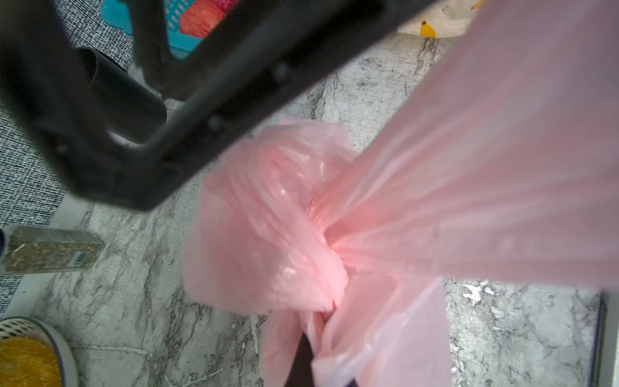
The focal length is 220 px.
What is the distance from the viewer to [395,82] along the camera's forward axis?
27.6 cm

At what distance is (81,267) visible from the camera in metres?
0.30

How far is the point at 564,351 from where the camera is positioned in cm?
19.4

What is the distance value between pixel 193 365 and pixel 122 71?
358 millimetres

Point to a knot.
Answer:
[330,243]

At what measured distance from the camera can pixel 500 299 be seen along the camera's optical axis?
210mm

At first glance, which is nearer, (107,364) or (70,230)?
(107,364)

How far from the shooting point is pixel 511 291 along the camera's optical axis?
21.0cm

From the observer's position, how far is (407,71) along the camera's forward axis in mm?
276

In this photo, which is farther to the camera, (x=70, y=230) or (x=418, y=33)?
(x=70, y=230)

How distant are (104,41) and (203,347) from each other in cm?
49.9

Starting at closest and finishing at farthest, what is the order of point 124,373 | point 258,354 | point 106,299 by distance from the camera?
point 258,354
point 124,373
point 106,299

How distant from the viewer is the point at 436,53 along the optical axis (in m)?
0.27

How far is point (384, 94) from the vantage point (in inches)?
10.83

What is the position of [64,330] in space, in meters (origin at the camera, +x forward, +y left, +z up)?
(0.284, 0.332, -0.163)

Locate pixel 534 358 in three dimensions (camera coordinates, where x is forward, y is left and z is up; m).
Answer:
(0.196, -0.199, -0.137)

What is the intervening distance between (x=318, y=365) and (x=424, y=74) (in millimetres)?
313

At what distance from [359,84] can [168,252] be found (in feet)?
1.07
